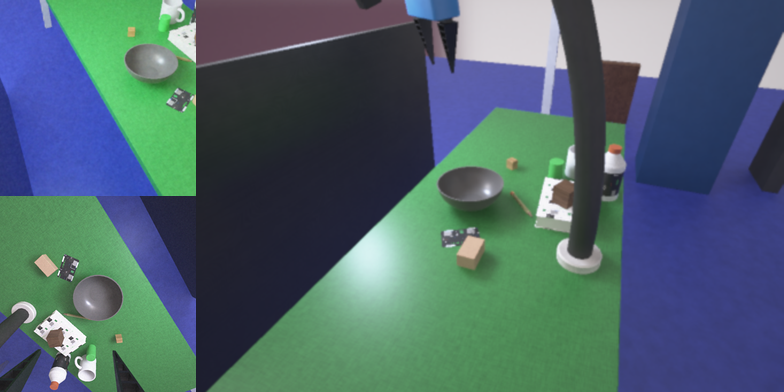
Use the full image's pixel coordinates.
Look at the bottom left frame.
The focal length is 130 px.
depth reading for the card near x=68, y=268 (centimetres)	44.2
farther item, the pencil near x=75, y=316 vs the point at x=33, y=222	pencil near x=75, y=316
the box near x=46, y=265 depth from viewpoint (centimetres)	40.9
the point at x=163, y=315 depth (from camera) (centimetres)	50.9
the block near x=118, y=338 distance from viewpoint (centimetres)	52.0
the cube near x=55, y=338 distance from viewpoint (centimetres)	46.0
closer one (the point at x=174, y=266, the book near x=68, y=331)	book near x=68, y=331
